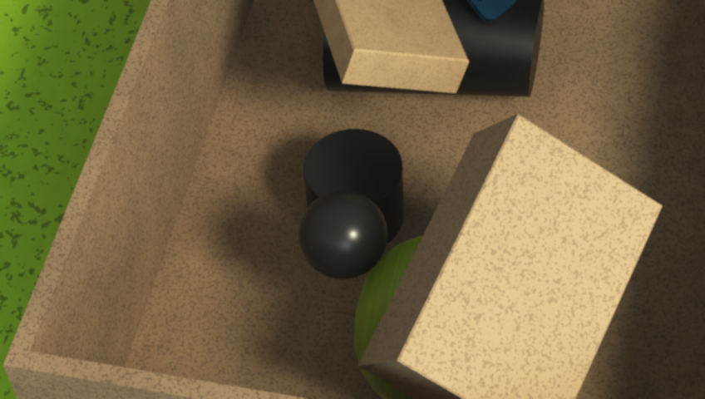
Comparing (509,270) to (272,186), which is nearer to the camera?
(509,270)

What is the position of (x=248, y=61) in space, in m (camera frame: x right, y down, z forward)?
(-0.057, -0.075, 0.874)

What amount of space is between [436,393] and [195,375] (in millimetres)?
162

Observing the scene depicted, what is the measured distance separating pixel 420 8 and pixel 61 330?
0.766 ft

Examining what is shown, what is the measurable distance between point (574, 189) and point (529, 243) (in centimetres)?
3.1

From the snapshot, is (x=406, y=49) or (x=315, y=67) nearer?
(x=406, y=49)

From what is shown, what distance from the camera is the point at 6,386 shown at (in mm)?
758

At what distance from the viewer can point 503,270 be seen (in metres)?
0.633

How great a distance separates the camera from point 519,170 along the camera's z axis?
64.2 centimetres

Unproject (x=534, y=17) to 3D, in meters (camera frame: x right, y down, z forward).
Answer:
(0.092, -0.091, 0.799)

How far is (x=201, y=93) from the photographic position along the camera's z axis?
2.696ft

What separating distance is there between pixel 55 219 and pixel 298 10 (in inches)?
7.33

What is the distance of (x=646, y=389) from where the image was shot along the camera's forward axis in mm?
739

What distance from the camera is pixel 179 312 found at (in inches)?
30.56

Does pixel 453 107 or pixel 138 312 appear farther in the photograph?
pixel 453 107

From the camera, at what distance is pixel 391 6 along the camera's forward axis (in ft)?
2.480

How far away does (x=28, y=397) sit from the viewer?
0.642m

